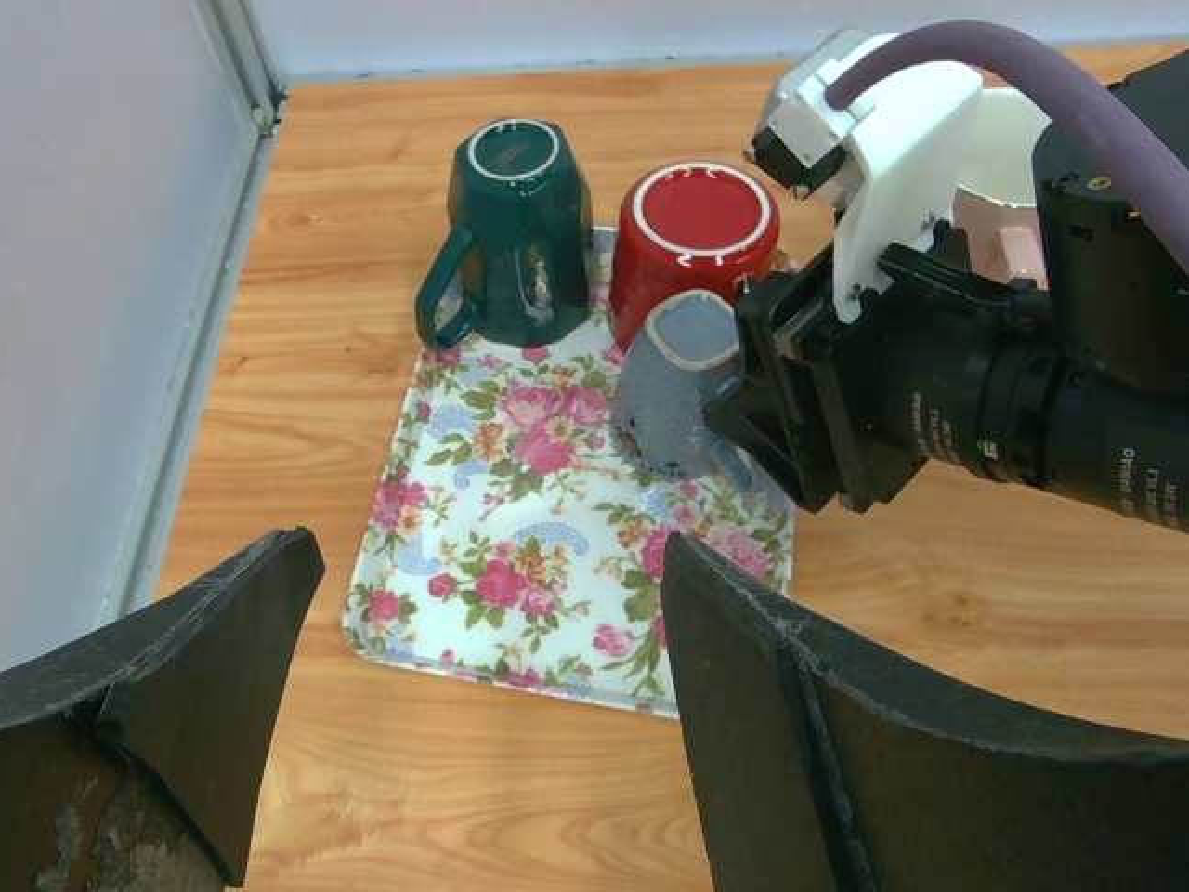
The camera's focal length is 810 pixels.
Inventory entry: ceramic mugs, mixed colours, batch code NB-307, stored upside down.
**Work out how far the inverted dark green mug @ (521,214) is from the camera's viewpoint.**
0.410 meters

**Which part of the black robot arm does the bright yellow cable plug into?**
The cable is purple, not yellow.

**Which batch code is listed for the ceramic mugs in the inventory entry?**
NB-307

**How wide is the inverted dark green mug @ (521,214) where the fingers would close on it?**
0.080 meters

**How long is the inverted dark green mug @ (521,214) in actual size?**
0.124 meters

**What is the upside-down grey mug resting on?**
The grey mug is on the floral tray.

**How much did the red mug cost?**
The photo can't show what the red mug cost.

**From where this photo was taken, how far away is the floral tray @ (521,577)?**
0.414 meters

